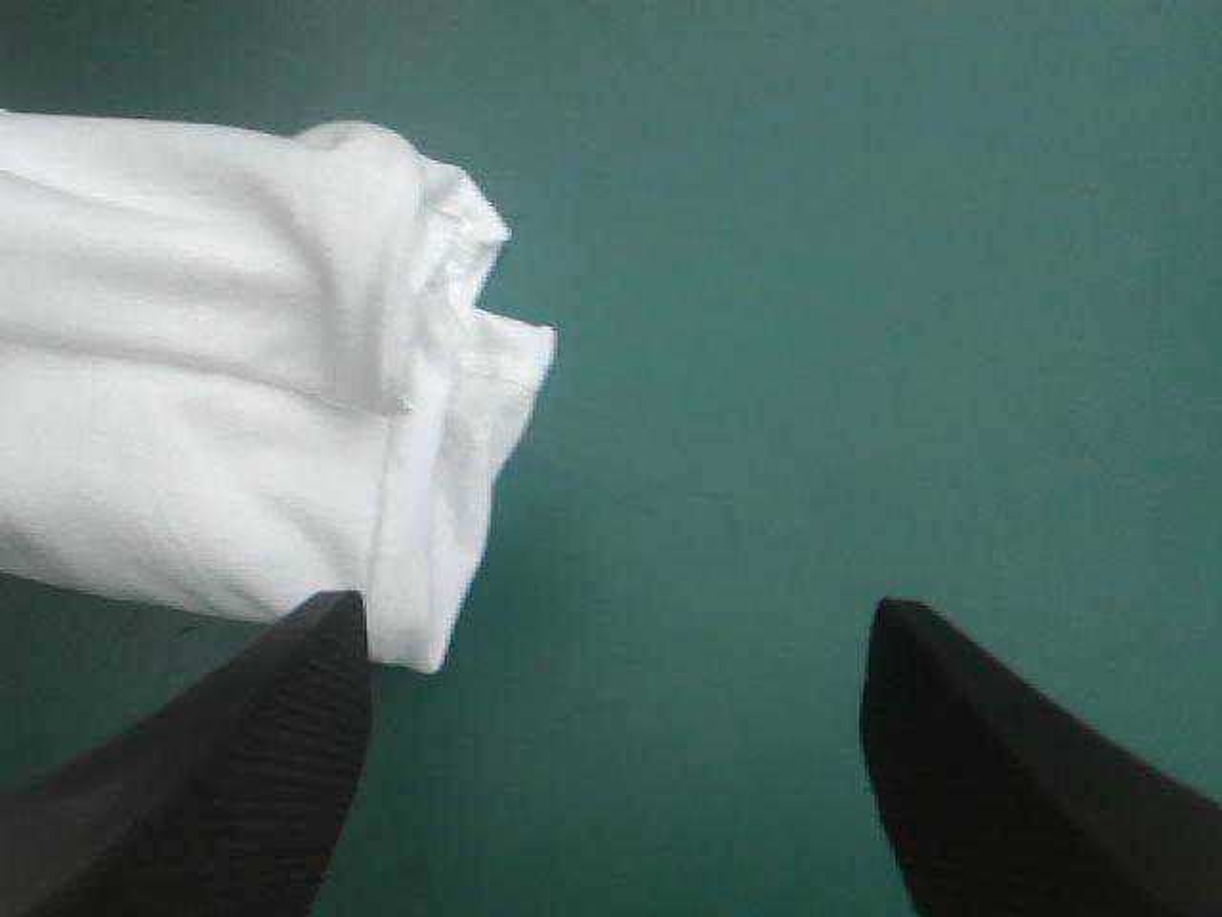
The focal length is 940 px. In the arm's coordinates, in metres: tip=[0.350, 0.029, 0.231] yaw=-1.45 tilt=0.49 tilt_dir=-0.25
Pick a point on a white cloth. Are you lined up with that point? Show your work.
White cloth: at (180, 472)
Where the gripper would land: (511, 572)
Gap right in the picture ≈ -0.082 m
Gap up in the picture ≈ 0.026 m
Picture right, in the arm's axes = (cos(yaw), sin(yaw)) = (cos(-1.45), sin(-1.45)) = (0.121, -0.993)
Picture up, in the arm's axes = (-sin(yaw), cos(yaw)) = (0.993, 0.121)
Move = gap right × picture right + gap up × picture up = -0.082 × (0.121, -0.993) + 0.026 × (0.993, 0.121) = (0.016, 0.085) m
Goal = tip + move = (0.350, 0.029) + (0.016, 0.085) = (0.366, 0.114) m
Distance to move = √(0.016² + 0.085²) = 0.086 m
Lined up (within 0.02 m)? 0.086 ≥ 0.02, so no
